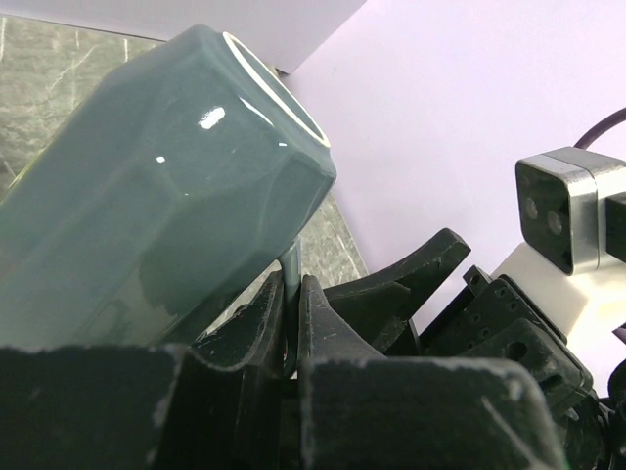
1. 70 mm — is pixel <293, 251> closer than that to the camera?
No.
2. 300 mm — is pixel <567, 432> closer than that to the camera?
Yes.
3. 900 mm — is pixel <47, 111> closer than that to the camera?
Yes.
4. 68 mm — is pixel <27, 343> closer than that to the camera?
No.
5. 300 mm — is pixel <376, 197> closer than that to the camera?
No.
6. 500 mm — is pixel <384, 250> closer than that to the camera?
No.
